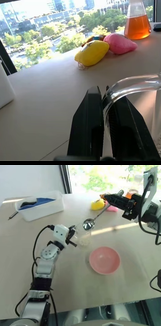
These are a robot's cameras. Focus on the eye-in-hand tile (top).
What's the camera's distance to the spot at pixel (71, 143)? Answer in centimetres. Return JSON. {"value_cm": 5.9}
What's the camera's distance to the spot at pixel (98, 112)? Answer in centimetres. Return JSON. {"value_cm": 6.7}
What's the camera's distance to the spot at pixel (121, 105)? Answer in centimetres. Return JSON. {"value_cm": 7.0}
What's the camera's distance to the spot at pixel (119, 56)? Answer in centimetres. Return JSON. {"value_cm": 38.5}
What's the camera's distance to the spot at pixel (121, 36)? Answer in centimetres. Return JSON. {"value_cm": 38.7}
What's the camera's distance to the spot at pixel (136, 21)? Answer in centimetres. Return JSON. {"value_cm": 45.1}
